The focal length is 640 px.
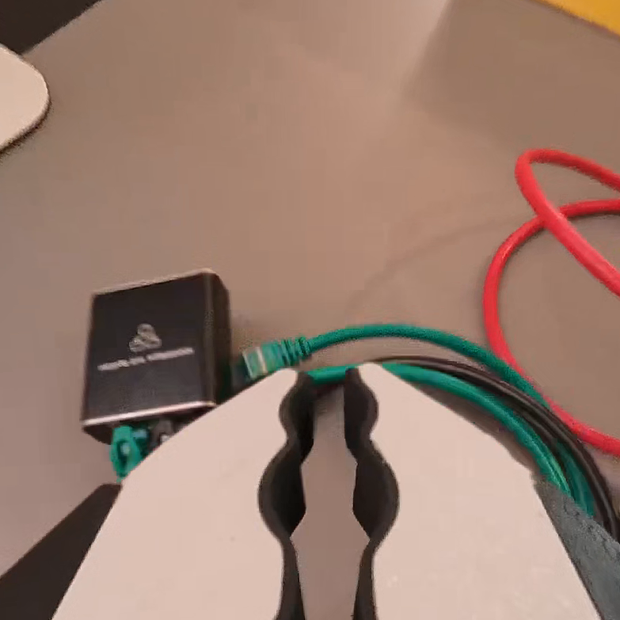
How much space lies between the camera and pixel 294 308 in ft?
0.926

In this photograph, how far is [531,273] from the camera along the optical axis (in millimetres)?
297

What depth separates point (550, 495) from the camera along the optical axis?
8.7cm

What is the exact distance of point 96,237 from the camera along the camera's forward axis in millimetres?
301
